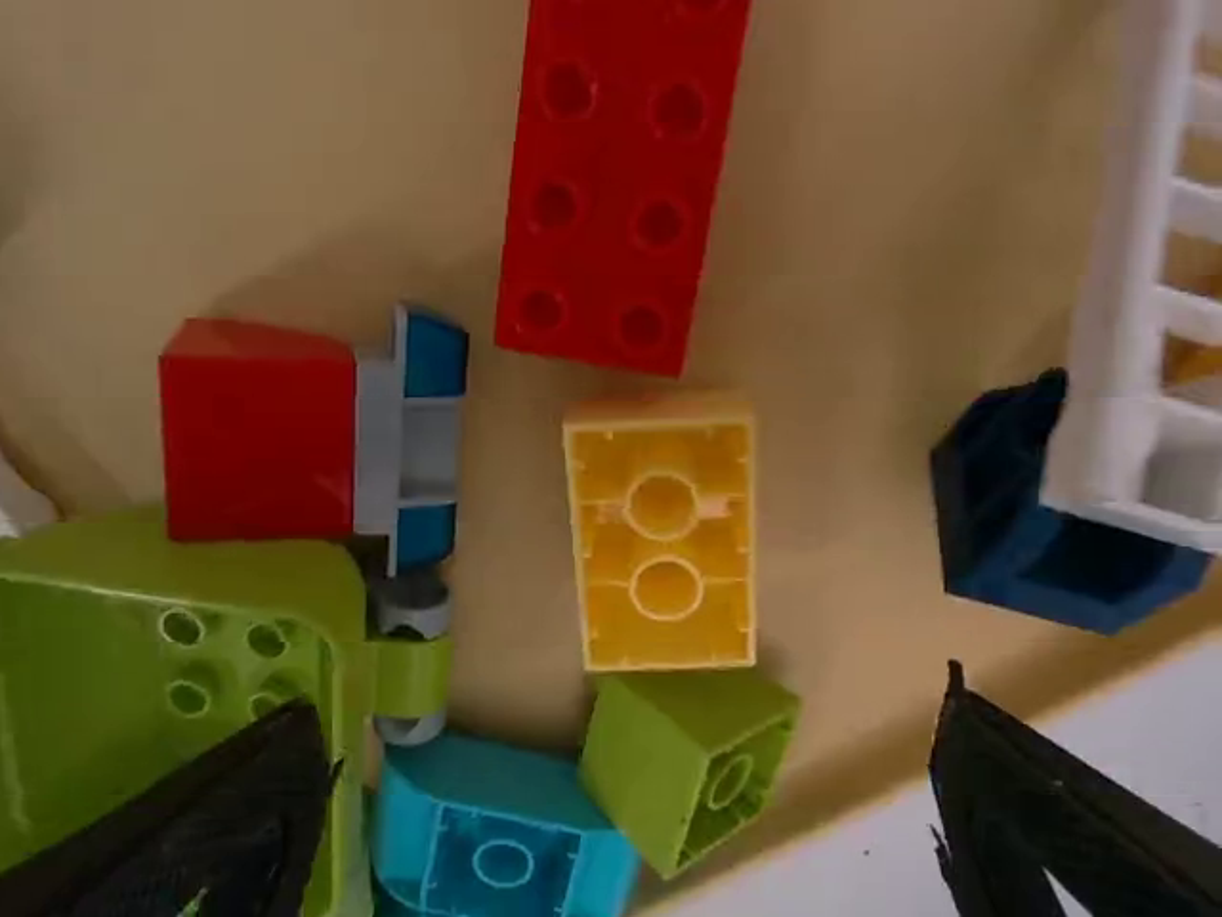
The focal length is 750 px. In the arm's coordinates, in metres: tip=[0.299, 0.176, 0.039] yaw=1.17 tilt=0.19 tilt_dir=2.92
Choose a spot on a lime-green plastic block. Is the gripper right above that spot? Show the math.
Lime-green plastic block: at (661, 763)
Where the gripper would land: (638, 594)
Gap right in the image ≈ 0.004 m
Gap up in the image ≈ -0.035 m
Image right, in the arm's axes = (cos(yaw), sin(yaw)) = (cos(1.17), sin(1.17)) = (0.390, 0.921)
Image up, in the arm's axes = (-sin(yaw), cos(yaw)) = (-0.921, 0.390)
Move = gap right · image right + gap up · image up = 0.004 · (0.390, 0.921) + (-0.035) · (-0.921, 0.390) = (0.034, -0.010) m
Target = tip + move = (0.299, 0.176) + (0.034, -0.010) = (0.333, 0.166) m
Distance to move = √(0.034² + (-0.010)²) = 0.035 m
Lined up (within 0.02 m)? 0.035 ≥ 0.02, so no
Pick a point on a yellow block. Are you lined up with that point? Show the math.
Yellow block: at (665, 604)
Where the gripper would land: (638, 594)
Gap right in the image ≈ 0.005 m
Gap up in the image ≈ -0.002 m
Image right, in the arm's axes = (cos(yaw), sin(yaw)) = (cos(1.17), sin(1.17)) = (0.390, 0.921)
Image up, in the arm's axes = (-sin(yaw), cos(yaw)) = (-0.921, 0.390)
Move = gap right · image right + gap up · image up = 0.005 · (0.390, 0.921) + (-0.002) · (-0.921, 0.390) = (0.004, 0.004) m
Target = tip + move = (0.299, 0.176) + (0.004, 0.004) = (0.303, 0.180) m
Distance to move = √(0.004² + 0.004²) = 0.006 m
Lined up (within 0.02 m)? 0.006 < 0.02, so yes
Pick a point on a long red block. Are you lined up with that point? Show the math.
Long red block: at (615, 211)
Where the gripper would land: (638, 594)
Gap right in the image ≈ -0.003 m
Gap up in the image ≈ 0.065 m
Image right, in the arm's axes = (cos(yaw), sin(yaw)) = (cos(1.17), sin(1.17)) = (0.390, 0.921)
Image up, in the arm's axes = (-sin(yaw), cos(yaw)) = (-0.921, 0.390)
Move = gap right · image right + gap up · image up = -0.003 · (0.390, 0.921) + 0.065 · (-0.921, 0.390) = (-0.061, 0.023) m
Target = tip + move = (0.299, 0.176) + (-0.061, 0.023) = (0.238, 0.199) m
Distance to move = √((-0.061)² + 0.023²) = 0.065 m
Lined up (within 0.02 m)? 0.065 ≥ 0.02, so no
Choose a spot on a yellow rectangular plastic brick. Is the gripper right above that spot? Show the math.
Yellow rectangular plastic brick: at (665, 545)
Where the gripper would land: (638, 594)
Gap right in the image ≈ 0.005 m
Gap up in the image ≈ 0.009 m
Image right, in the arm's axes = (cos(yaw), sin(yaw)) = (cos(1.17), sin(1.17)) = (0.390, 0.921)
Image up, in the arm's axes = (-sin(yaw), cos(yaw)) = (-0.921, 0.390)
Move = gap right · image right + gap up · image up = 0.005 · (0.390, 0.921) + 0.009 · (-0.921, 0.390) = (-0.006, 0.008) m
Target = tip + move = (0.299, 0.176) + (-0.006, 0.008) = (0.293, 0.184) m
Distance to move = √((-0.006)² + 0.008²) = 0.010 m
Lined up (within 0.02 m)? 0.010 < 0.02, so yes
